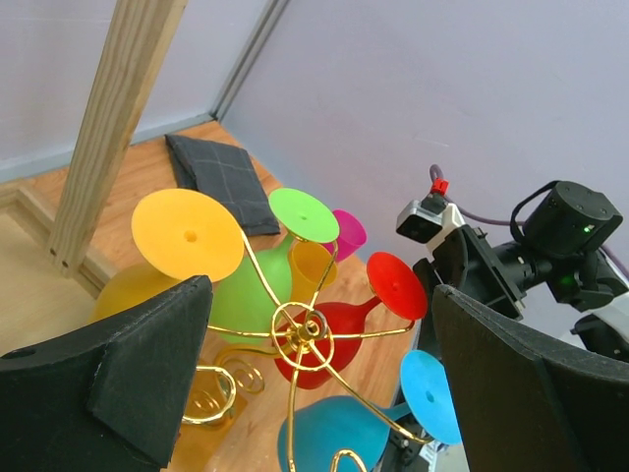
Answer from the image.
How far off is the point at (x=222, y=152) from whoever took this picture?
1: 835 mm
2: 382 mm
1
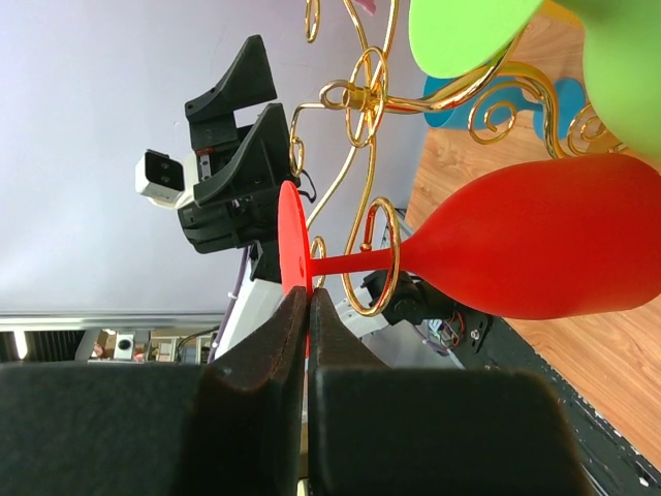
How far off is the point at (x=511, y=240) from whoever took this picture?
1: 313 mm
2: 587 mm
3: 89 mm
4: 167 mm
4
